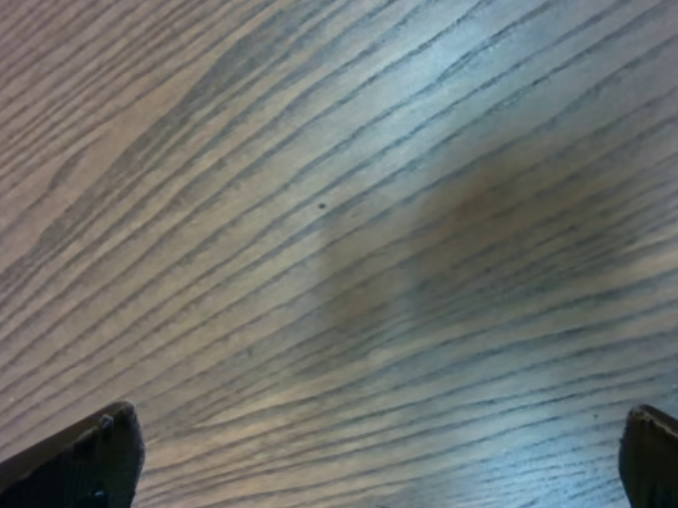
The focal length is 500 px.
> Check whether the distance from the camera to pixel (392, 71) is below 8 centimetres. (Y/N)
N
> Pixel (603, 254) or pixel (466, 455), farther from camera?
Pixel (466, 455) is the farther one.
> Which one is closer up, pixel (553, 358) or pixel (124, 184)?
Pretty sure it's pixel (553, 358).
> How far back from the lens is pixel (518, 455)?
The camera is 17.3 centimetres from pixel (518, 455).
